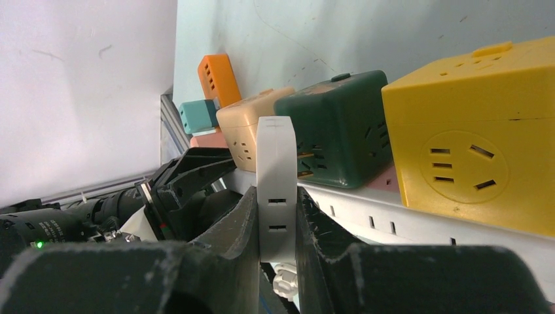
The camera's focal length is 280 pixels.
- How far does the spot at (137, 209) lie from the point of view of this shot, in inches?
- Around 9.7 inches
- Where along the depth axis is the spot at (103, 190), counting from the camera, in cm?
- Around 81.4 centimeters
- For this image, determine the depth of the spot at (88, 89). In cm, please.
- Around 60.6 centimeters
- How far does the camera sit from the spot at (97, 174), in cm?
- Around 77.5 centimeters
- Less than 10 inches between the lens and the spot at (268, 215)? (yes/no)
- Yes
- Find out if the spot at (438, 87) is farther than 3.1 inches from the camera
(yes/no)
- Yes
